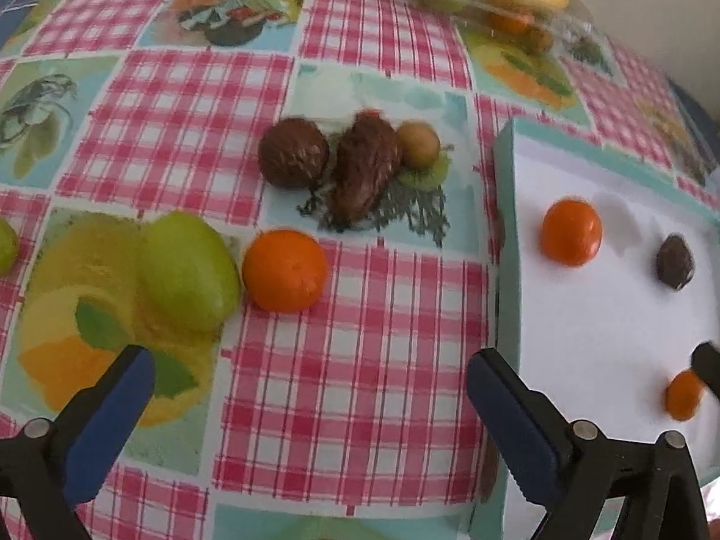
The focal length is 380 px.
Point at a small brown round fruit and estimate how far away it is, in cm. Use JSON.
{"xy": [418, 140], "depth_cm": 19.0}
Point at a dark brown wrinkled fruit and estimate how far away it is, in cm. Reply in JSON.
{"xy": [292, 154], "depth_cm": 17.2}
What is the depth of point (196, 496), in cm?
13.0
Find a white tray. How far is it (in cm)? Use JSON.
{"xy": [598, 336], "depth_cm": 16.9}
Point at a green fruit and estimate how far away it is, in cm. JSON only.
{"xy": [187, 270], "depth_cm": 13.9}
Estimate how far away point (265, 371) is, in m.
0.158
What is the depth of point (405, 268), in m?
0.182
